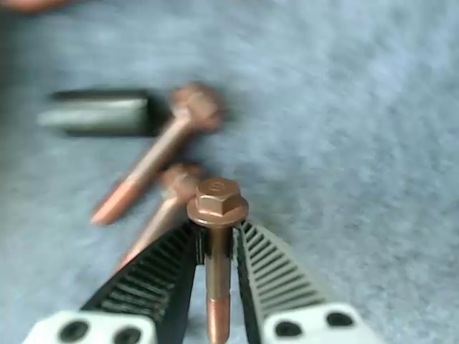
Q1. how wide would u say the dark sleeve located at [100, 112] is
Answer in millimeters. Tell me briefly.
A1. Approximately 18 mm.

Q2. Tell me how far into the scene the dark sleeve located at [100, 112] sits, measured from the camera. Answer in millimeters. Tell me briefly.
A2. 121 mm from the camera.

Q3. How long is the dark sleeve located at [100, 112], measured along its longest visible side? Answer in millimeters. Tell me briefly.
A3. Maybe 51 mm.

